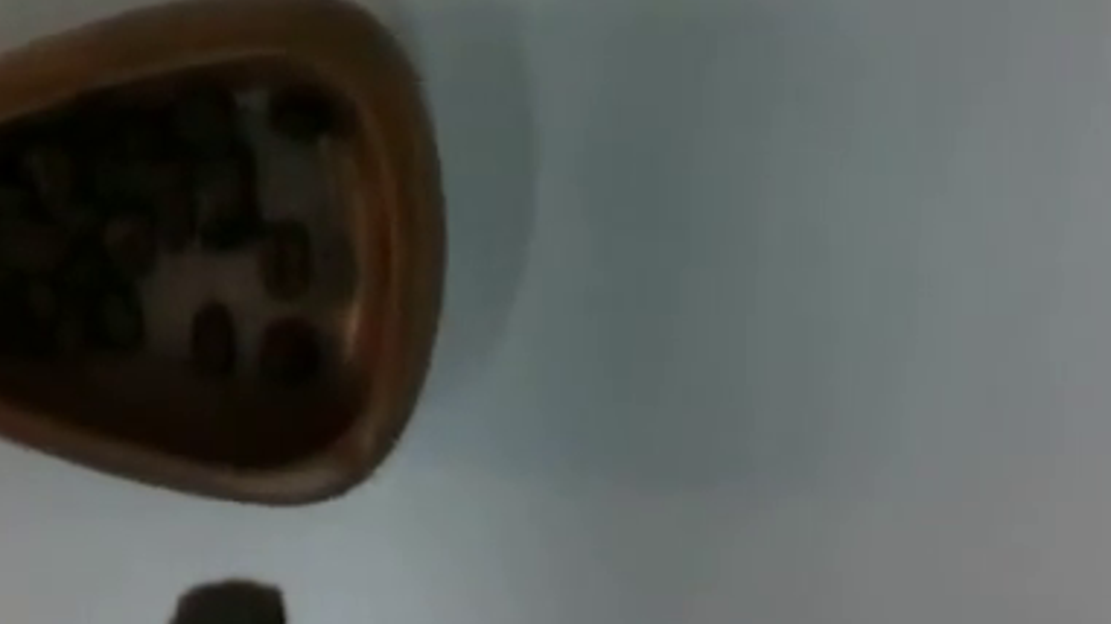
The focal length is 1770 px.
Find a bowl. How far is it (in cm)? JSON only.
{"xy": [27, 246], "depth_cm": 27.3}
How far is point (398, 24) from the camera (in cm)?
27.9
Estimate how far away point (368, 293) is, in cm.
26.8
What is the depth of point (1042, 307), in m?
0.287
